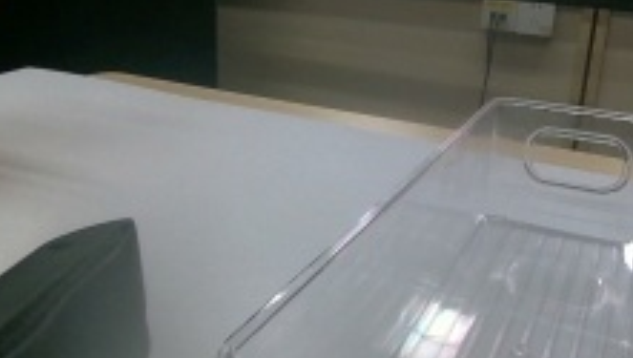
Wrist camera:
Question: The spot at pixel (147, 47) or the tray seen at (502, 327), which one's closer?
Answer: The tray seen at (502, 327)

Question: distance camera the spot at pixel (411, 305)
Round it.
Answer: 26 centimetres

Question: Are the camera and the spot at pixel (431, 199) separated by more than 30 centimetres?
Answer: No

Question: I'd like to know which is nearer the camera: the spot at pixel (385, 104) or the spot at pixel (385, 181).
Answer: The spot at pixel (385, 181)

Question: What is the depth value of the spot at pixel (499, 70)? Round it.
Answer: 150 centimetres

Question: In three-dimensional space, how far apart are the tray seen at (502, 327) and the spot at pixel (147, 47)? Round it.
Answer: 145 centimetres

Question: Please verify whether the lens is less than 100 centimetres from the spot at pixel (368, 110).
Answer: No

